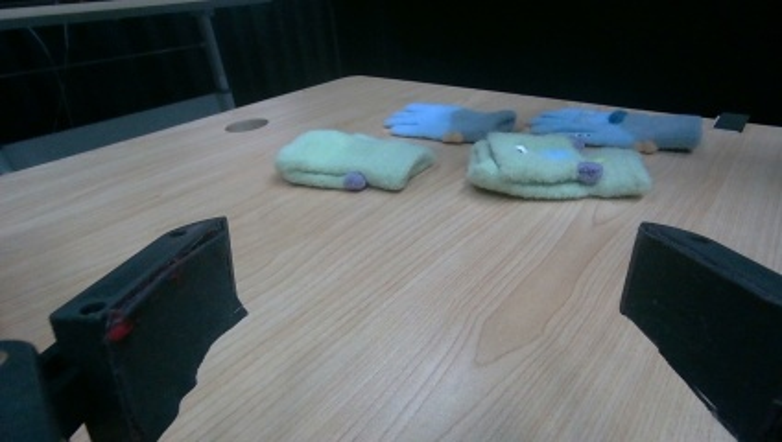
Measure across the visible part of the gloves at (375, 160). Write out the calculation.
Physical size ≈ 12.2 cm
Edges: (275, 157), (432, 162)
Size in pixels = √((432 − 275)² + (162 − 157)²) = 157 px
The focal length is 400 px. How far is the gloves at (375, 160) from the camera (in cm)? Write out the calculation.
Distance from the camera = focal length × physical size ÷ size in pixels = 400 × 12.2 ÷ 157 = 31.1 cm
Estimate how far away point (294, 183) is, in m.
0.32
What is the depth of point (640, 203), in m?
0.25
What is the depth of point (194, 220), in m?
0.28
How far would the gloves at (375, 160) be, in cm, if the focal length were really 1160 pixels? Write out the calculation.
Distance from the camera = focal length × physical size ÷ size in pixels = 1160 × 12.2 ÷ 157 = 90.1 cm
